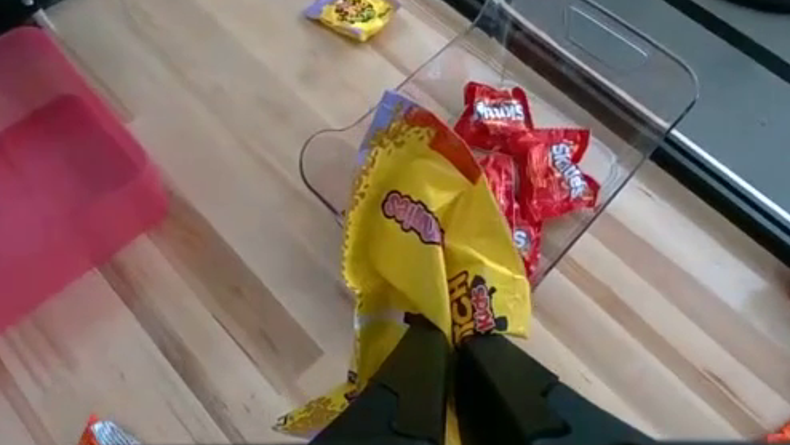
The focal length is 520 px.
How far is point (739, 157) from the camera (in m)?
1.493
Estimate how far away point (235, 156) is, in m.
0.448
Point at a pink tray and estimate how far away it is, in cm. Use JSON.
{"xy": [24, 192], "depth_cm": 42.9}
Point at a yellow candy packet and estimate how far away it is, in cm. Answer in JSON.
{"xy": [352, 8], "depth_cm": 49.7}
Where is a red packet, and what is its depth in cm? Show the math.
Pixel: (498, 112)
Opposite edges: (462, 114), (531, 121)
Apparent span = sqrt((531 - 462)^2 + (121 - 114)^2) = 69 px
Actual span: about 6.0 cm
Distance = focal length * actual span / apparent span = 520 * 6.0 / 69 = 45.2 cm
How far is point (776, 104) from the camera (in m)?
1.573
